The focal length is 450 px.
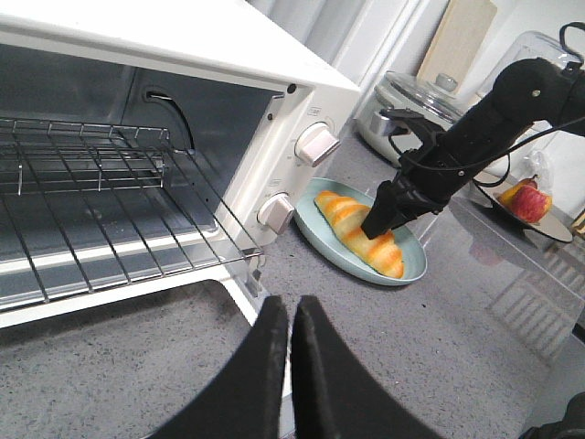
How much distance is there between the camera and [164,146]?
464 millimetres

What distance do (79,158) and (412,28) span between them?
0.85 m

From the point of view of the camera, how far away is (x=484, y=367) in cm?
48.0

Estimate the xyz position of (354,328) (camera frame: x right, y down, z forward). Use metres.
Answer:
(0.059, 0.123, 0.438)

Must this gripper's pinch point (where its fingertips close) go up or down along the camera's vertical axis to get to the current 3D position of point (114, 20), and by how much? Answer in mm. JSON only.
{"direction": "up", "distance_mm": 126}

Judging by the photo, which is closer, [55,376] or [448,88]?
[55,376]

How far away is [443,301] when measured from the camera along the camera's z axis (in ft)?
1.79

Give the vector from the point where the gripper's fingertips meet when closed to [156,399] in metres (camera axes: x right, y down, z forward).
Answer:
(-0.088, 0.095, 0.179)

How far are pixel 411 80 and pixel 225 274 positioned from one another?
0.75 meters

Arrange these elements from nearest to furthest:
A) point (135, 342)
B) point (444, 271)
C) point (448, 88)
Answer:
point (135, 342)
point (444, 271)
point (448, 88)

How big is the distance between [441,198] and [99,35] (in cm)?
38.3

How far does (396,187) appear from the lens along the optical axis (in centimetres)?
50.7

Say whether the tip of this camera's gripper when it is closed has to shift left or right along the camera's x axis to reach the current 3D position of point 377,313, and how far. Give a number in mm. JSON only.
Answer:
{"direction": "right", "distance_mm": 89}

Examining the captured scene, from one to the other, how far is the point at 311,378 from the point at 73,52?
20.7cm

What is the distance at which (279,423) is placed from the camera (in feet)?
0.20

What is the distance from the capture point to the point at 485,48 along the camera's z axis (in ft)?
4.60

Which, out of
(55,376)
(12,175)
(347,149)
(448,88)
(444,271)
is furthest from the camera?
(448,88)

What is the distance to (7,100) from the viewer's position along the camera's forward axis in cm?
39.7

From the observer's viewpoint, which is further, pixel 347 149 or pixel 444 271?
pixel 347 149

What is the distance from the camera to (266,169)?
0.37m

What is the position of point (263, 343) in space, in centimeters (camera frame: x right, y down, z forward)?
(-0.6, 2.7, 8.7)

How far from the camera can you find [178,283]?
0.35 metres

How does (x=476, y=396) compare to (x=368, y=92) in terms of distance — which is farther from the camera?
(x=368, y=92)

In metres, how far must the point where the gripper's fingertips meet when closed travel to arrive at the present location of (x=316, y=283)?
0.36

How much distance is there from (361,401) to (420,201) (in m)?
0.45

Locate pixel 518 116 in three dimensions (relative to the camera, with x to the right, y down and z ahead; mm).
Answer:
(207, -78, 418)

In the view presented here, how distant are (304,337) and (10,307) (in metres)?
0.25
